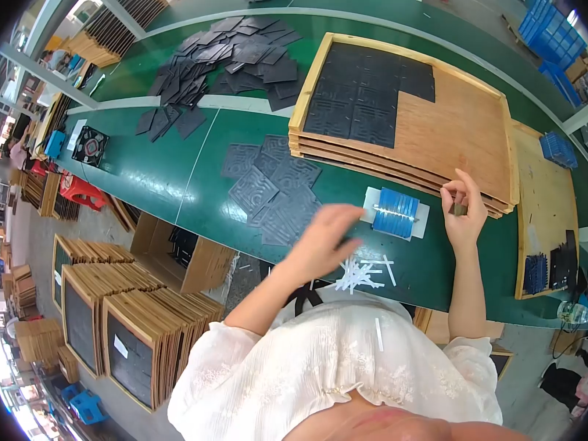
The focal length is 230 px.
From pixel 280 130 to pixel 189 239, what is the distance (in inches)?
41.26

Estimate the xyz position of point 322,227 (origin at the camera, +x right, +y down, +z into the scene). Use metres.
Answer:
(0.040, 0.010, 0.316)

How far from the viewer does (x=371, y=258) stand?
0.399 meters

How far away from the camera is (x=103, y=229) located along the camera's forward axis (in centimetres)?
134.1

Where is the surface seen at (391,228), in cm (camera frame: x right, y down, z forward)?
(17.4, 1.5, 37.8)

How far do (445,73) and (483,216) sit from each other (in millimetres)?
346

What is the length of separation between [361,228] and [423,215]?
12.6 cm

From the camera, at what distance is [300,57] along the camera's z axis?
0.458 metres

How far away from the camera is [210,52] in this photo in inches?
19.96

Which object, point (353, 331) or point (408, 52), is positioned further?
point (408, 52)

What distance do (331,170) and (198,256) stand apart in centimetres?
66.4

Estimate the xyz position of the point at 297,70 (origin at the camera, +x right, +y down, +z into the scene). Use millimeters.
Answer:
(7, -359, 455)

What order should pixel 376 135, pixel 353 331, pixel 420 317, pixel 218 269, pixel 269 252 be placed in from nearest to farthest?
pixel 353 331 → pixel 376 135 → pixel 269 252 → pixel 420 317 → pixel 218 269

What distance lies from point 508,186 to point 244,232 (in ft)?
1.872

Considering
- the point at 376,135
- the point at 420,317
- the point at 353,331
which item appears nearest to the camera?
the point at 353,331

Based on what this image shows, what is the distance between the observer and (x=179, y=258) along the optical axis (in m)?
1.176

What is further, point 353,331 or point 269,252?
point 269,252

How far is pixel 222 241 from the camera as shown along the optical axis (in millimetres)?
455

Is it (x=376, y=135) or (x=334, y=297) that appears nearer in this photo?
(x=376, y=135)

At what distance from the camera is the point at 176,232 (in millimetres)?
1178

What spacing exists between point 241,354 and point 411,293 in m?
0.324

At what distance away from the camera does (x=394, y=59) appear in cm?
37.0

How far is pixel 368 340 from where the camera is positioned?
0.267m
